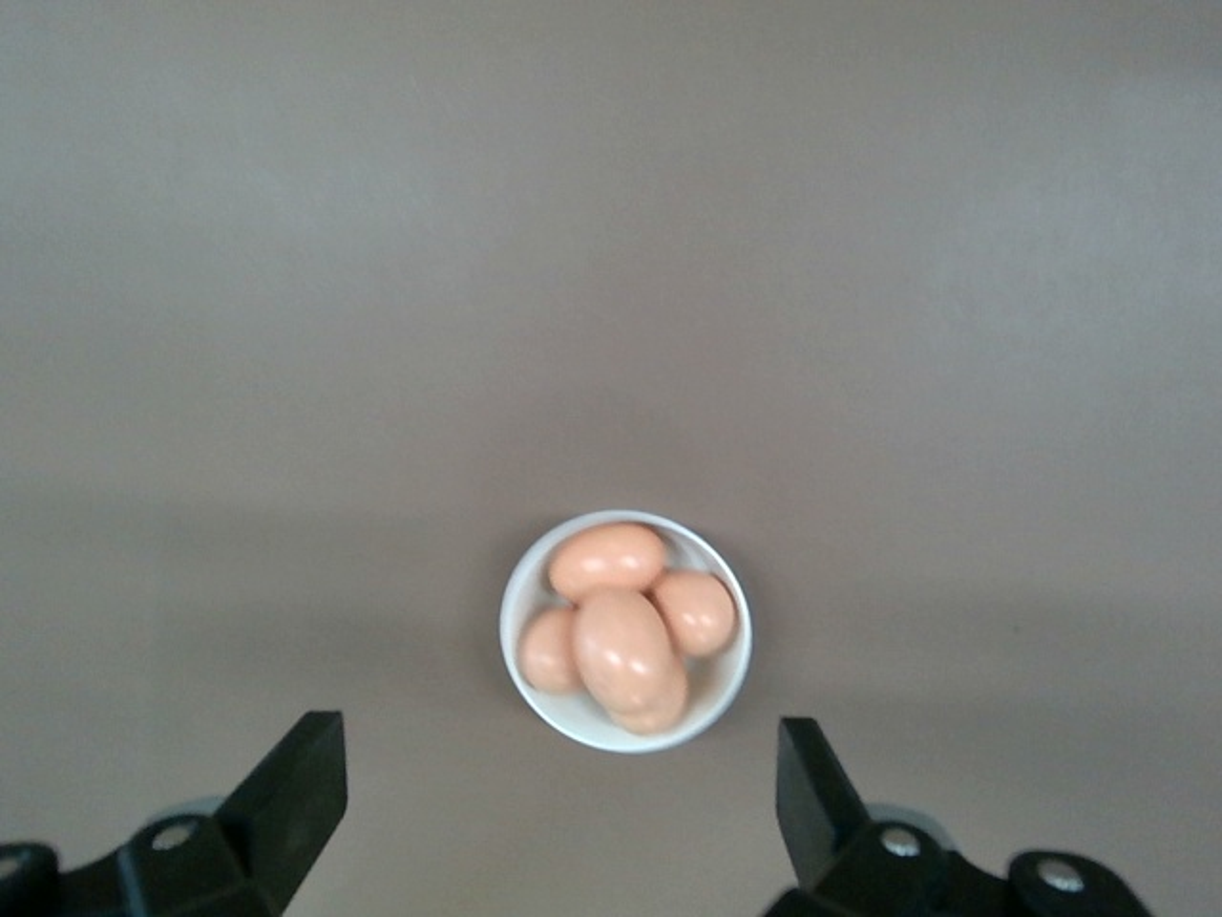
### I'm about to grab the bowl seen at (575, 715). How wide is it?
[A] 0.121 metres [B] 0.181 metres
A

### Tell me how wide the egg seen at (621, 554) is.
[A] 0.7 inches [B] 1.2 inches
B

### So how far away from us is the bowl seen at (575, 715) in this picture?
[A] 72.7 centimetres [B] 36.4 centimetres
B

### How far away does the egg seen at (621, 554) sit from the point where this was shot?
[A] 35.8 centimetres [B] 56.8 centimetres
A

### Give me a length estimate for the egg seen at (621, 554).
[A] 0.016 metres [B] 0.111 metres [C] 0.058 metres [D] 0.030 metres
C

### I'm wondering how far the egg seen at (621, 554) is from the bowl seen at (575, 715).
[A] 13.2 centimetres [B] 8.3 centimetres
B

